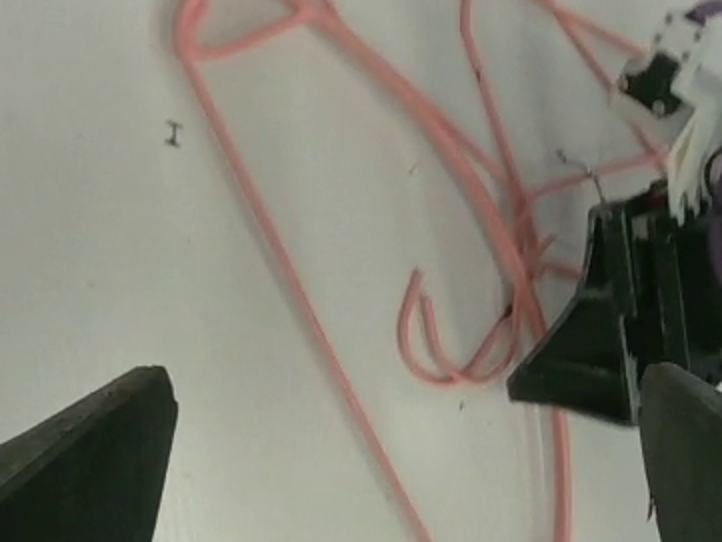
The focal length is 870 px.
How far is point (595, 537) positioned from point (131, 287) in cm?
29.9

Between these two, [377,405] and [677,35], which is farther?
[377,405]

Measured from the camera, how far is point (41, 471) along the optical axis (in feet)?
0.322

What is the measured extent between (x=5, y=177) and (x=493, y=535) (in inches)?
11.37

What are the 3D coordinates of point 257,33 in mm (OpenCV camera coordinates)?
(-46, -105, 386)

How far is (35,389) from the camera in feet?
1.088

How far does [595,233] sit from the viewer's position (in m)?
0.369

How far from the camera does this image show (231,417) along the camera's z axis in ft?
1.223

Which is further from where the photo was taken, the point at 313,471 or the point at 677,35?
the point at 313,471

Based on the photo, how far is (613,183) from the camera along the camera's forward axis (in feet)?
1.670

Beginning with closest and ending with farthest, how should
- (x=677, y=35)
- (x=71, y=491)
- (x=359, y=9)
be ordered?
(x=71, y=491), (x=677, y=35), (x=359, y=9)

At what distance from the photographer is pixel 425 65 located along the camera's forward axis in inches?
17.28

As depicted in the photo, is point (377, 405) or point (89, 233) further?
point (377, 405)

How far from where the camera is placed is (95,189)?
0.348 m

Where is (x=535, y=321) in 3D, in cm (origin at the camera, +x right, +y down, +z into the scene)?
(9.5, 2.7, 46.6)

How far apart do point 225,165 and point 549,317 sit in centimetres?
20.3

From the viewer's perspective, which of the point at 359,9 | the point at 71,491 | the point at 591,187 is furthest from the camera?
the point at 591,187

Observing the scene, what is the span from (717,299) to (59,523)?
30.5 centimetres

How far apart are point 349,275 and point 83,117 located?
0.136 meters

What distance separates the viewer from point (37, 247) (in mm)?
335

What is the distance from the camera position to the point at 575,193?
49.2cm

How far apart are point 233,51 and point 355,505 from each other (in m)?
0.213

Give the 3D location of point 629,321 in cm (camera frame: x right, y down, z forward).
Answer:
(11.5, 2.1, 36.2)
